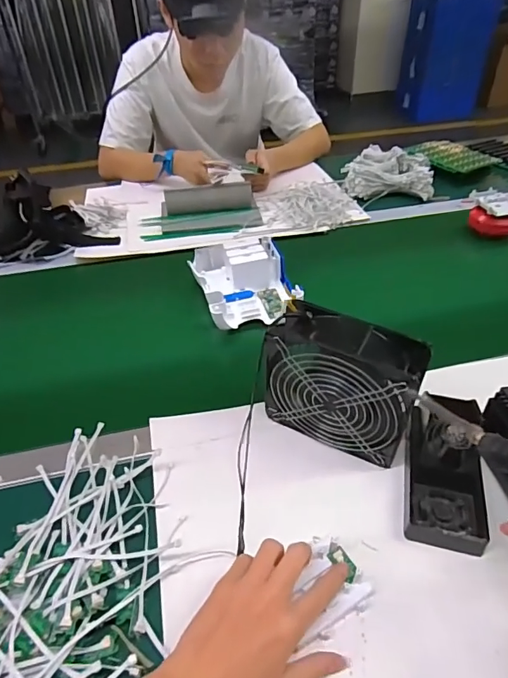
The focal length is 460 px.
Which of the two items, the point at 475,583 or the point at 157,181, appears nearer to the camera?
the point at 475,583

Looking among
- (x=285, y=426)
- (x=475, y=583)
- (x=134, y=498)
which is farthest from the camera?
(x=285, y=426)

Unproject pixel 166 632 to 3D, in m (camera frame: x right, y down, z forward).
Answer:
(-0.073, 0.243, 0.379)

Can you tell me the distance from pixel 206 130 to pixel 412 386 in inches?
39.77

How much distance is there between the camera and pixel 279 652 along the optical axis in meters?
0.332

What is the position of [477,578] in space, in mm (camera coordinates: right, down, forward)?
(196, 210, 402)

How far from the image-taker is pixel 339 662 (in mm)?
359

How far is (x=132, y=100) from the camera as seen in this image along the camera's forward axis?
3.483 feet

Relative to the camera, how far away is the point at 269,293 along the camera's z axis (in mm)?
718

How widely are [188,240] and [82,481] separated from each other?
0.517m

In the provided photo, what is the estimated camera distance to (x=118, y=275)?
0.900 m

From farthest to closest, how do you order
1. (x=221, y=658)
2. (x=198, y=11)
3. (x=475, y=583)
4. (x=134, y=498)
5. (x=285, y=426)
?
1. (x=198, y=11)
2. (x=285, y=426)
3. (x=134, y=498)
4. (x=475, y=583)
5. (x=221, y=658)

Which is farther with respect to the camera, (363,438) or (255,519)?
(363,438)

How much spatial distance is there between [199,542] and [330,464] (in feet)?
0.530

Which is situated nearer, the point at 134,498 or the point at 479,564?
the point at 479,564

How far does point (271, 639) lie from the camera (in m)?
0.333

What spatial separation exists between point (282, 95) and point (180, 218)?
47.8 centimetres

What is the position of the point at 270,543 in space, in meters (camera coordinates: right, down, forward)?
(0.013, 0.169, 0.379)

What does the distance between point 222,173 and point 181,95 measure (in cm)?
32.4

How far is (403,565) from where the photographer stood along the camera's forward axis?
1.376 ft

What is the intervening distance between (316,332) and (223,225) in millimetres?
488

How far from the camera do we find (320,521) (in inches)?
17.53

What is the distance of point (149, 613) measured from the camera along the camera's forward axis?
0.389 meters
